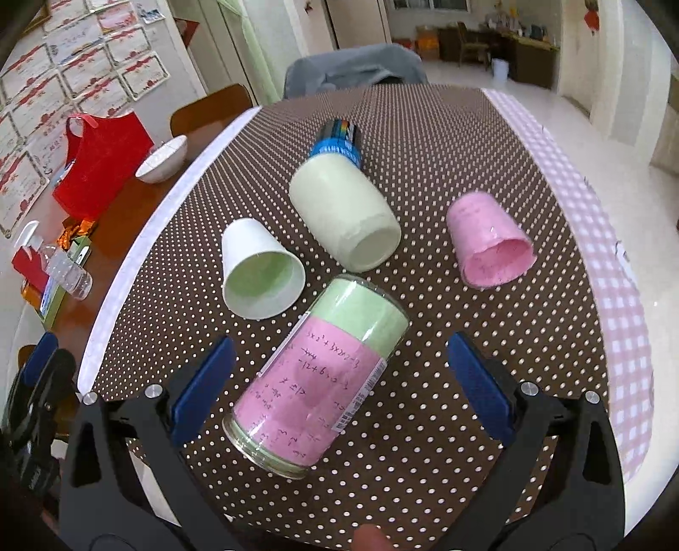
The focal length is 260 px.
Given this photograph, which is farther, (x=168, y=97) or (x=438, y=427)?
(x=168, y=97)

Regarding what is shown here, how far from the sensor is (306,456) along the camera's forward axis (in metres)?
0.120

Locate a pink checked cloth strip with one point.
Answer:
[611, 263]

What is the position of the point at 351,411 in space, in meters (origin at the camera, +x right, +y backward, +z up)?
(0.006, -0.140, -0.091)

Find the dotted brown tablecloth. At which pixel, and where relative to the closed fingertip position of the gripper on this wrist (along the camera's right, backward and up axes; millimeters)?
(425, 127), offset (142, -259, 263)

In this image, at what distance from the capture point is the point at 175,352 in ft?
0.761

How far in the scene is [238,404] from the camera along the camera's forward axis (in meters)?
0.139

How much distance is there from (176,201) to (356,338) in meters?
0.457

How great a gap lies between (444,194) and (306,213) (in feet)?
0.546

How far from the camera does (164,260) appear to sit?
1.087 feet

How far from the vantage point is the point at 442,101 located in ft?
1.478

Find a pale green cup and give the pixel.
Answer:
[344, 216]

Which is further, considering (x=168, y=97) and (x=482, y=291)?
(x=168, y=97)

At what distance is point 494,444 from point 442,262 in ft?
0.555

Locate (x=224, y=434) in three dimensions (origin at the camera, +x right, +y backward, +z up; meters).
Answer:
(-0.101, -0.173, -0.150)

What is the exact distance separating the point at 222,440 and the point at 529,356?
26.9 cm

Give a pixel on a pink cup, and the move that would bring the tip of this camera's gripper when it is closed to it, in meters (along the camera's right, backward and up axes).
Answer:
(488, 240), offset (0.110, -0.046, 0.052)

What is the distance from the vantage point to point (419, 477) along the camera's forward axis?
13.2 centimetres

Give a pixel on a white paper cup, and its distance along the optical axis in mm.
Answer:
(259, 271), 250 mm

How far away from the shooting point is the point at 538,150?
310mm

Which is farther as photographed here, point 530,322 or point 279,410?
point 530,322

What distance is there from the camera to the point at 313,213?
0.228 metres
